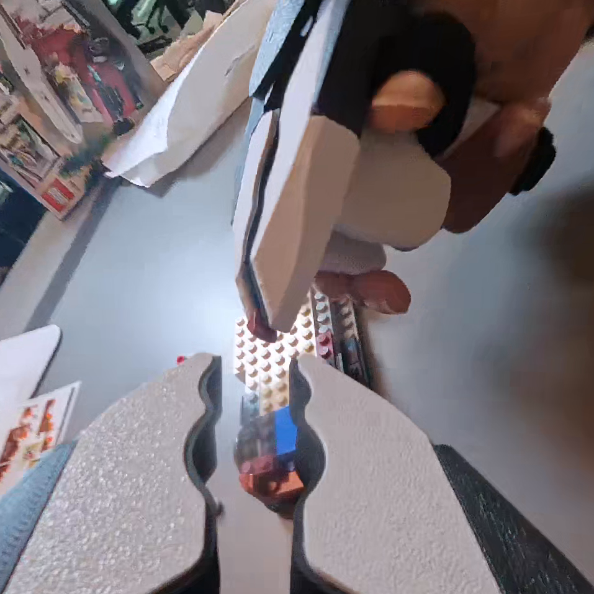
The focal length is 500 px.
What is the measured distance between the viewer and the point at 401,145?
0.535 ft

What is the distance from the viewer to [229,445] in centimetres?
24.9

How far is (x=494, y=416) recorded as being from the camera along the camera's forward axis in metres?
0.19

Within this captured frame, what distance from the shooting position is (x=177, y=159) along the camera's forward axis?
51.0 cm

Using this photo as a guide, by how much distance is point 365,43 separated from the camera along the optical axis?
146 millimetres

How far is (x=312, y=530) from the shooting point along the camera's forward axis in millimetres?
72

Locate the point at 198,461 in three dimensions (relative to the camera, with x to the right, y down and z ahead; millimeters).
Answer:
(-20, 33, 92)

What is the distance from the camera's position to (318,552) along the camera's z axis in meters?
0.07

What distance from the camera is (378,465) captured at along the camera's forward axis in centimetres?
8.7

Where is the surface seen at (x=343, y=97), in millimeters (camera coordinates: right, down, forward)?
(11, -49, 143)

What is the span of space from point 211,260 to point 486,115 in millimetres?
225

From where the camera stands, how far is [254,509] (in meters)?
0.21

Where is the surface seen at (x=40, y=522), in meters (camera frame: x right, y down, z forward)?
(-0.040, 0.035, 0.069)
